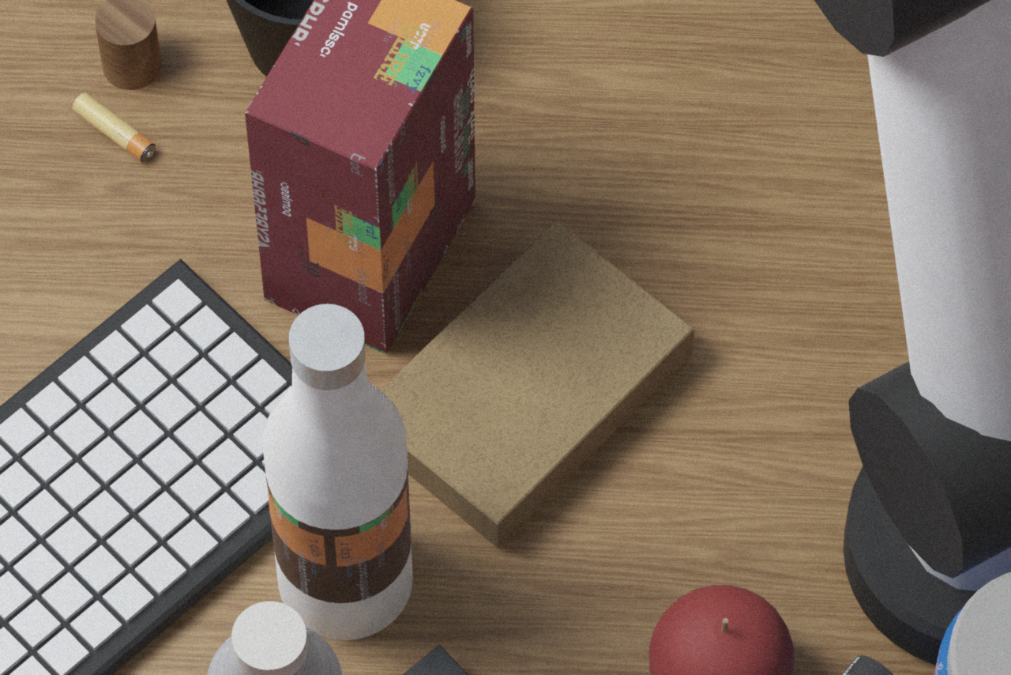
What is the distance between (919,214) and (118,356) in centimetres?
43.3

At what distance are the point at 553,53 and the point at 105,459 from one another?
0.301 meters

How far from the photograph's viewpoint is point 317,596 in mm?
1869

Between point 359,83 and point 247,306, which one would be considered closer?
point 359,83

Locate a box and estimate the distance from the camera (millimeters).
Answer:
(532,381), 1937 millimeters

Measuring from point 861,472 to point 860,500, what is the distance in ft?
0.052

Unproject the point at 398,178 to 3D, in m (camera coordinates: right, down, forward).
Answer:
(-0.046, -0.069, 1.861)

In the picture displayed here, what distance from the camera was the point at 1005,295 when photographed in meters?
1.709

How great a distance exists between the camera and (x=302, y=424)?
1.759m

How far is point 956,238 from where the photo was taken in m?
1.687

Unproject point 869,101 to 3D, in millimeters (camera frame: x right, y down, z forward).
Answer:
(172, -111, 2035)

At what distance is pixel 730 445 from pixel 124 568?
279 millimetres

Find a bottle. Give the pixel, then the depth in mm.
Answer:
(338, 484), 1776 mm

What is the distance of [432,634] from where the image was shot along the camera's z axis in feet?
6.259

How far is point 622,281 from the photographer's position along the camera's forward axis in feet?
6.432

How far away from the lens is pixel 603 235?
200.1 cm

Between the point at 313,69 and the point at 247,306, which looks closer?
the point at 313,69

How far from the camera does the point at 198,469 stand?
192.6 cm
